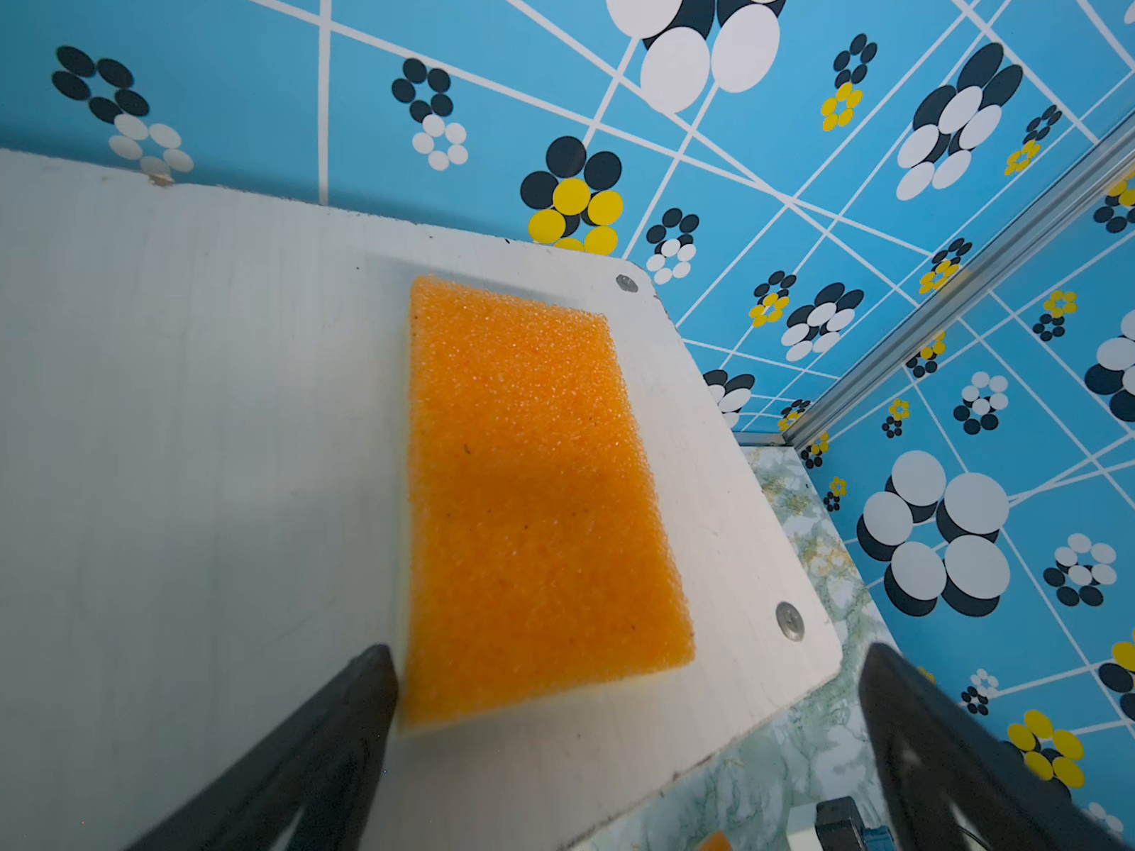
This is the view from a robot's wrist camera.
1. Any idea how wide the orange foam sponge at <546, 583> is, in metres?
0.066 metres
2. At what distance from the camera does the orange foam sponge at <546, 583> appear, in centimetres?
11.3 centimetres
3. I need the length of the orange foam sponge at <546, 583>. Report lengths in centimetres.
11.3 centimetres
